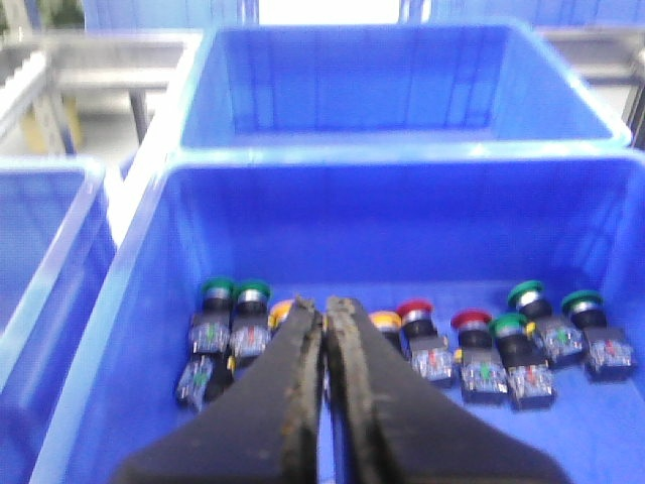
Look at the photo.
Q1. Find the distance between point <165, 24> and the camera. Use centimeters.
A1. About 125.2 cm

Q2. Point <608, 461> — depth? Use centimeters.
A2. About 39.0 cm

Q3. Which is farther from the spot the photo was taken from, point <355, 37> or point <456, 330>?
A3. Point <355, 37>

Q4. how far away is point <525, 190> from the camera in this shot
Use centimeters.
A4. About 44.9 cm

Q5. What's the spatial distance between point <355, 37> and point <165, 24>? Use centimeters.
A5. About 78.6 cm

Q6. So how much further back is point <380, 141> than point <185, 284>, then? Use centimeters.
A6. About 26.6 cm

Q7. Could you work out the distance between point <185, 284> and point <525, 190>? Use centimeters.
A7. About 31.7 cm

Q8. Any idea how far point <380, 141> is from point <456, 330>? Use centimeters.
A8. About 32.4 cm

